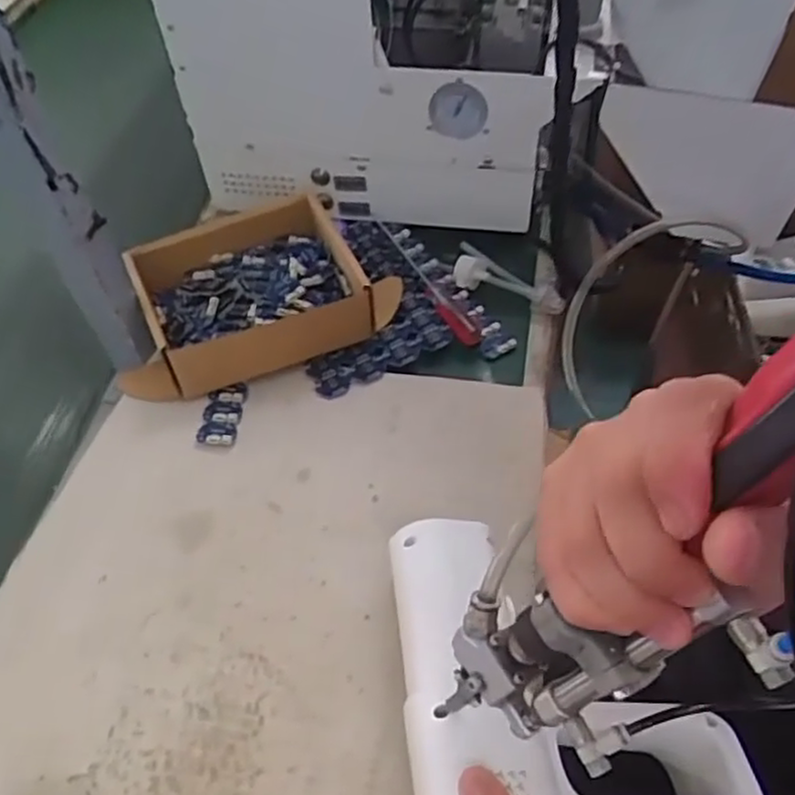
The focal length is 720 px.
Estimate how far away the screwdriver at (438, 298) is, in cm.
62.6
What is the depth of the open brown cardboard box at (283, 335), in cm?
59.8
